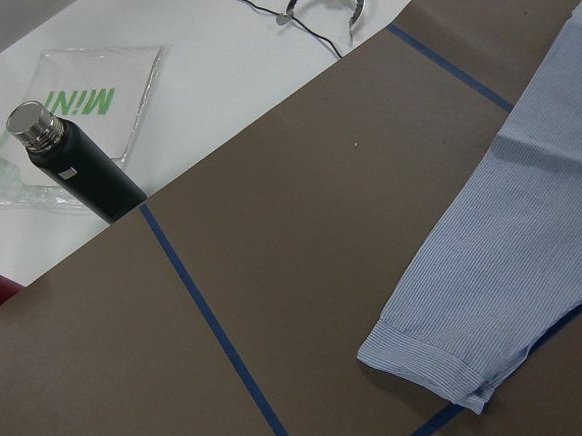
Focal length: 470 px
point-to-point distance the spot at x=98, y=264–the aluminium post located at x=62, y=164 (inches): no aluminium post in this image
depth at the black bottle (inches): 23
